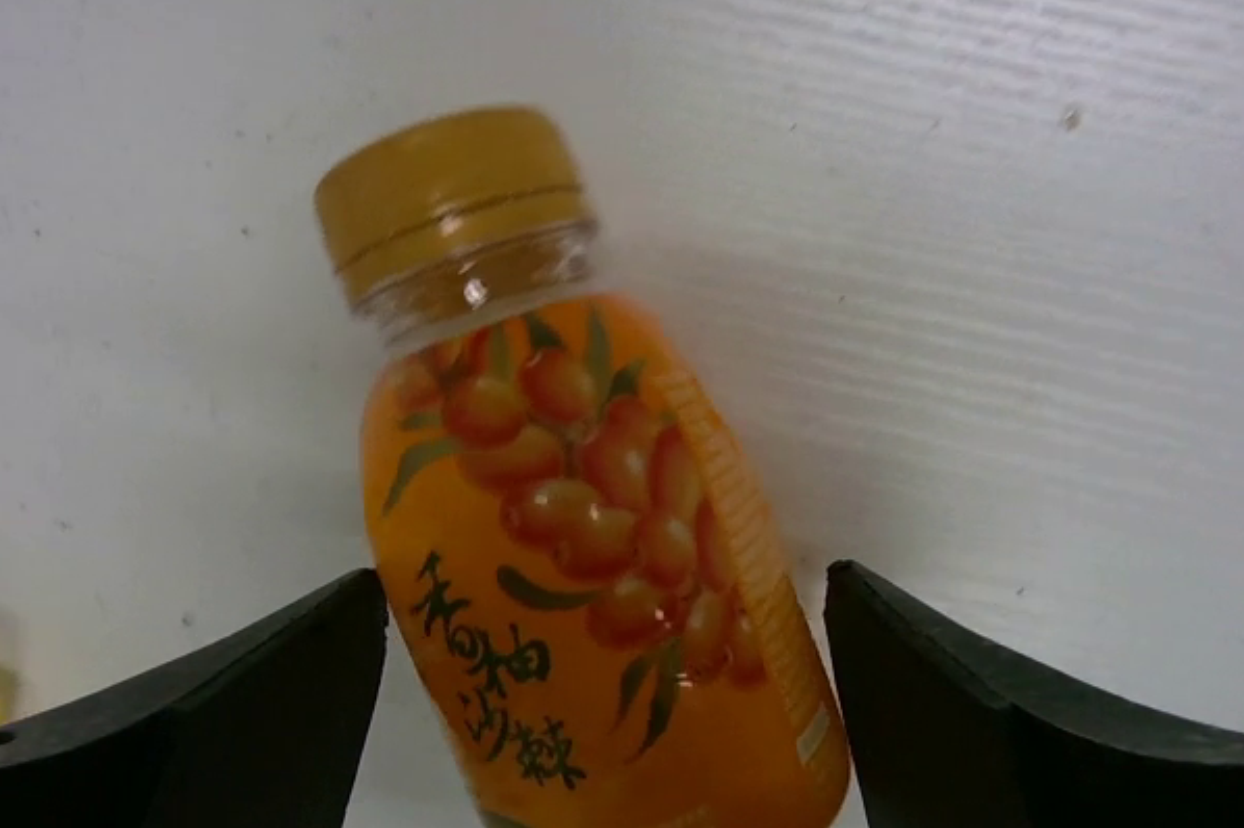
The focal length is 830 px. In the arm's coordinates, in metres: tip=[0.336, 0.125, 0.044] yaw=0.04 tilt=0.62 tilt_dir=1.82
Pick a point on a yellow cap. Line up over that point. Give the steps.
Yellow cap: pixel (456, 184)
Going straight down, the gripper lands at: (605, 582)
Gap right in the picture ≈ -0.016 m
Gap up in the picture ≈ 0.068 m
Picture right, in the arm's axes = (cos(yaw), sin(yaw)) = (cos(0.04), sin(0.04)) = (0.999, 0.040)
Picture up, in the arm's axes = (-sin(yaw), cos(yaw)) = (-0.040, 0.999)
Move = gap right * picture right + gap up * picture up = -0.016 * (0.999, 0.040) + 0.068 * (-0.040, 0.999) = (-0.019, 0.067) m
New position = tip + move = (0.336, 0.125) + (-0.019, 0.067) = (0.317, 0.192) m
Length of the move = sqrt((-0.019)^2 + 0.067^2) = 0.070 m
Lined up already (within 0.02 m)? 0.070 >= 0.02, so no
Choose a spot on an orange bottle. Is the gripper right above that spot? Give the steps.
Orange bottle: pixel (595, 606)
Going straight down, the gripper lands at: (605, 582)
Gap right in the picture ≈ 0.007 m
Gap up in the picture ≈ 0.016 m (measured in the arm's xy plane; from this camera angle, the point appears below the landing spot)
Picture right, in the arm's axes = (cos(yaw), sin(yaw)) = (cos(0.04), sin(0.04)) = (0.999, 0.040)
Picture up, in the arm's axes = (-sin(yaw), cos(yaw)) = (-0.040, 0.999)
Move = gap right * picture right + gap up * picture up = 0.007 * (0.999, 0.040) + 0.016 * (-0.040, 0.999) = (0.006, 0.016) m
New position = tip + move = (0.336, 0.125) + (0.006, 0.016) = (0.342, 0.141) m
Length of the move = sqrt(0.006^2 + 0.016^2) = 0.017 m
Lined up (within 0.02 m)? 0.017 < 0.02, so yes
